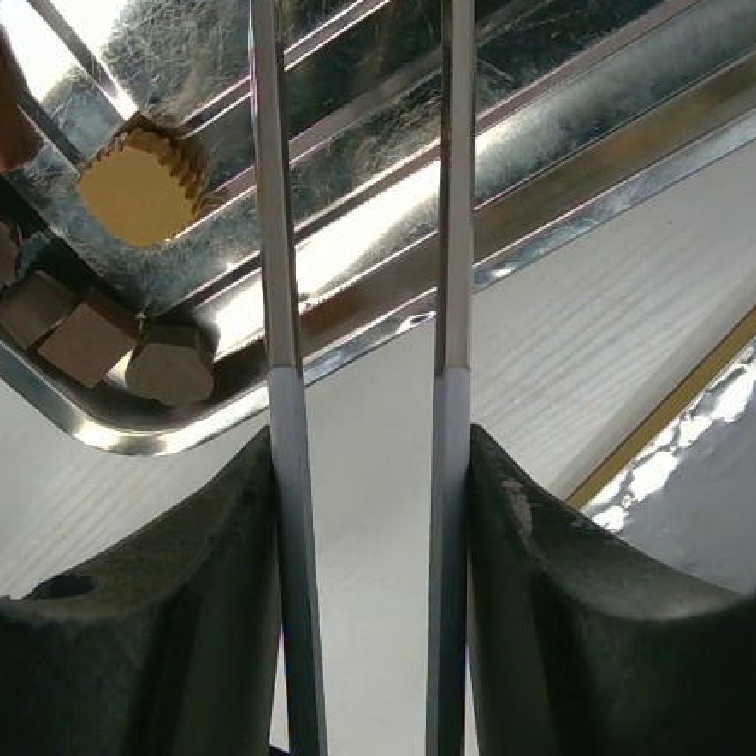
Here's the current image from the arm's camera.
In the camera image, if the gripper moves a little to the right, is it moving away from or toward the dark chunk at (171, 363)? away from
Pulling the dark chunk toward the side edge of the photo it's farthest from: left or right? right
